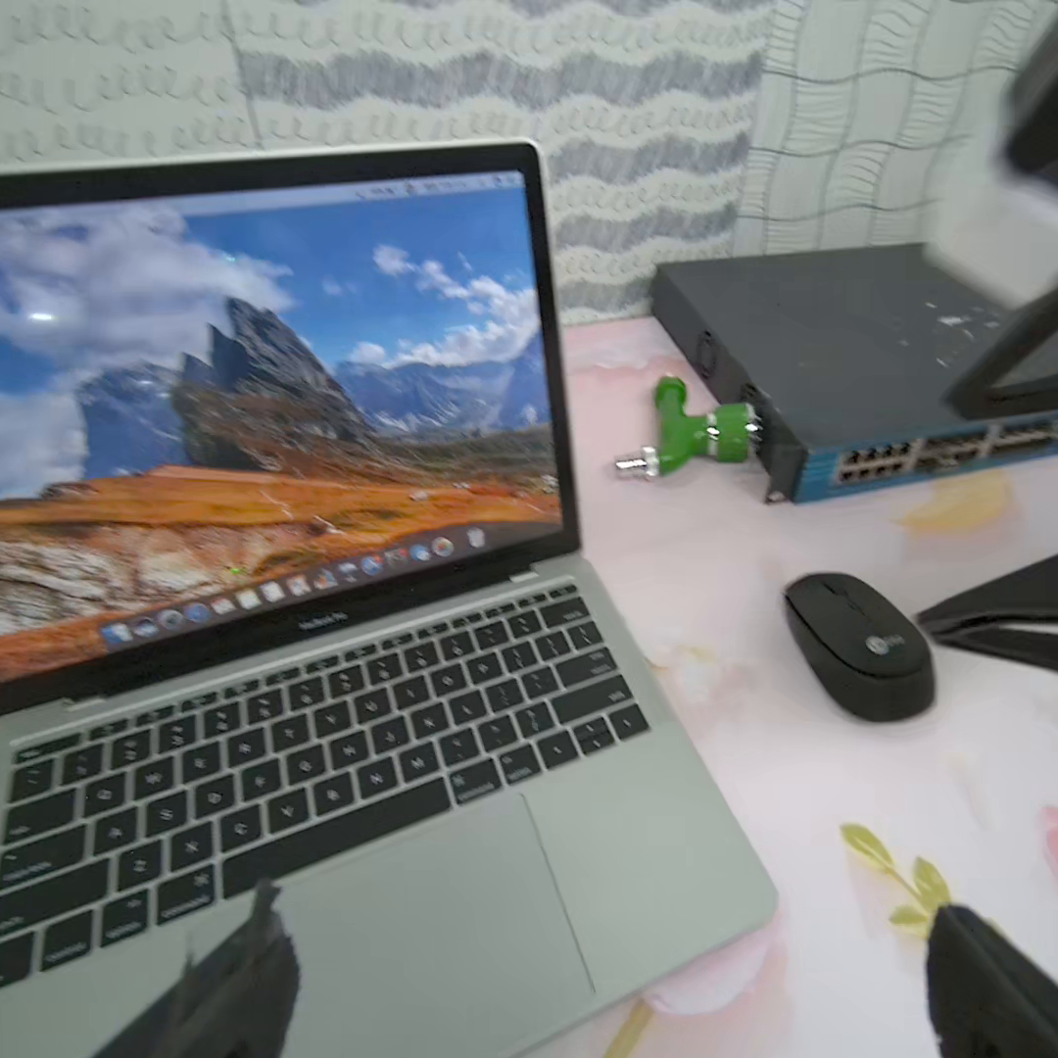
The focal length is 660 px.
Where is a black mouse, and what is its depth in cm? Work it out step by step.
Position in the image: (861, 643)
Opposite edges: (817, 573), (908, 717)
Size in pixels = √((908 - 817)² + (717 - 573)²) = 170 px
Real size ≈ 9.1 cm
Depth = focal length × real size / size in pixels = 660 × 9.1 / 170 = 35.3 cm
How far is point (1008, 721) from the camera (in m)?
0.352
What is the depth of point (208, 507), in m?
0.313
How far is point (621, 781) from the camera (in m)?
0.309
